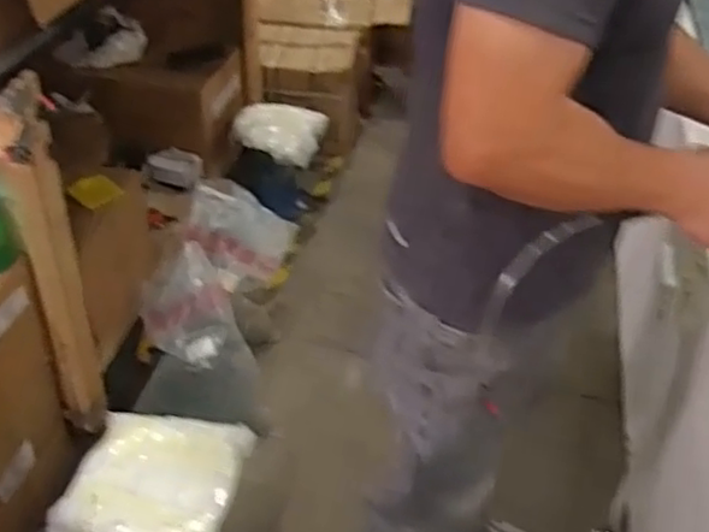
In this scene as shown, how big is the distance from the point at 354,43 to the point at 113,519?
1.981 metres

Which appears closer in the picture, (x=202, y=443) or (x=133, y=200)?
(x=202, y=443)

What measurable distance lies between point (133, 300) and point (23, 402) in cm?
49.3

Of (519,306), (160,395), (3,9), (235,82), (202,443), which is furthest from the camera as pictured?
(235,82)

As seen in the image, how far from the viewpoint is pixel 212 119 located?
236.0 cm

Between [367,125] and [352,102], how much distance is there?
0.103 metres

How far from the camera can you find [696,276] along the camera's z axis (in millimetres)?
1192

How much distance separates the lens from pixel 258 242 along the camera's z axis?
6.553 ft

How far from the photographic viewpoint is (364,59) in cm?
280.4

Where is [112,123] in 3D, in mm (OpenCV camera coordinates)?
(-716, -422, 2260)

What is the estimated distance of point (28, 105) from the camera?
1240mm

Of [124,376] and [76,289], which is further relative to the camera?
[124,376]

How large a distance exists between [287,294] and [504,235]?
1.699 m

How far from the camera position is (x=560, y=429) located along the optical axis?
6.292ft

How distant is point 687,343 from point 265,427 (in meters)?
0.934

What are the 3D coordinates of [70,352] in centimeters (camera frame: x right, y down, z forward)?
(-57.6, 17.5, 155.0)

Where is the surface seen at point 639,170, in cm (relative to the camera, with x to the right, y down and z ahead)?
(25.7, -8.7, 72.7)

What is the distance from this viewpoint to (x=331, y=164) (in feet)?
9.414

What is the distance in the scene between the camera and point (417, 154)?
0.861m

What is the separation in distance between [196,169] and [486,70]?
1784 mm

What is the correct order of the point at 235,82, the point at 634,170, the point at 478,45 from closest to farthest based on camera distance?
the point at 478,45 → the point at 634,170 → the point at 235,82

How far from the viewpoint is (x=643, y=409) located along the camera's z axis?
1.381 metres

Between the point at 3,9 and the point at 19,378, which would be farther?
the point at 19,378
